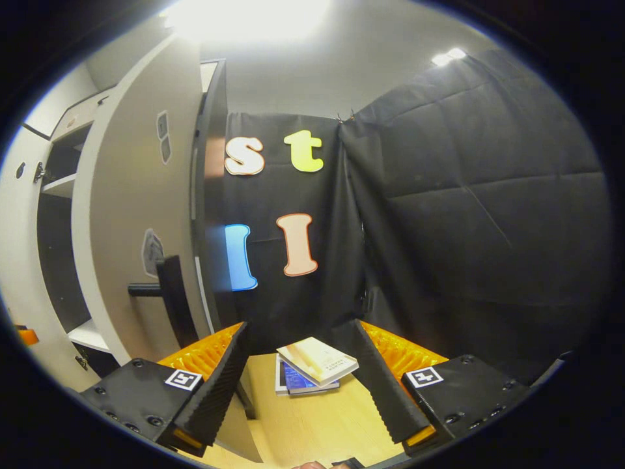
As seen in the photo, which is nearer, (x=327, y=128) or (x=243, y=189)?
(x=243, y=189)

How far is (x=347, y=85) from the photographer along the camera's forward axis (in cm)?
99.5

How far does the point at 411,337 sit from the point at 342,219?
684mm

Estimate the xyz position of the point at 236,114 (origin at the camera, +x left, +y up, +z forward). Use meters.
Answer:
(0.357, 0.664, 0.806)

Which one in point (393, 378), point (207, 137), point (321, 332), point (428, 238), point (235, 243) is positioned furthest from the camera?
point (321, 332)

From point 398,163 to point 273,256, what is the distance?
660mm

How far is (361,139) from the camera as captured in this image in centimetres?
87.9

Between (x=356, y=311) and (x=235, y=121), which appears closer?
(x=235, y=121)

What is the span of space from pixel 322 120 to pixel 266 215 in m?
0.694

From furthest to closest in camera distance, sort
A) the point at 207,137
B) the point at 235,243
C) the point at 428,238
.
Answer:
the point at 235,243
the point at 428,238
the point at 207,137

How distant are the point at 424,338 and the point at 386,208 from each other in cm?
60.8

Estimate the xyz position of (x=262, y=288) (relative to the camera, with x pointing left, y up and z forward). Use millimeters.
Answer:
(210, -256, 826)

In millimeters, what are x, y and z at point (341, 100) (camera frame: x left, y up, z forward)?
(-194, 945, 1037)

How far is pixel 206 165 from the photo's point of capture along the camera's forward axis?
29.4cm

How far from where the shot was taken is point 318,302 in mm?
949

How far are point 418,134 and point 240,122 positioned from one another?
30.53 inches

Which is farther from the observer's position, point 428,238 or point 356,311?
point 356,311

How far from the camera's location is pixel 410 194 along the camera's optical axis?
659 millimetres

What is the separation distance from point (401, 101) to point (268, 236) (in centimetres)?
85.4

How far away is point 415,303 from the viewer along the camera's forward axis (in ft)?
2.239

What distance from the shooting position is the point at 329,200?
0.987 meters

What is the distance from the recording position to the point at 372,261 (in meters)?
0.931

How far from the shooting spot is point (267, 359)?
2.346 feet
